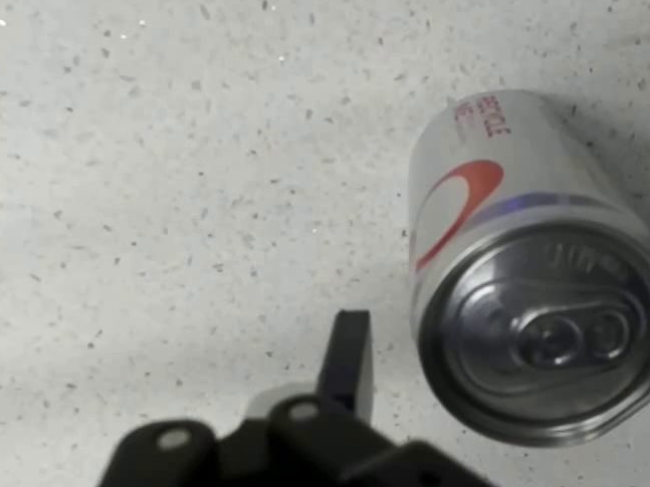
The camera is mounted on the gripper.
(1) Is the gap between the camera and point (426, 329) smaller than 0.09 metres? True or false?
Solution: false
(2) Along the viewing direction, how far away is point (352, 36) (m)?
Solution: 0.224 metres
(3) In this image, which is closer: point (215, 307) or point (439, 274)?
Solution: point (439, 274)
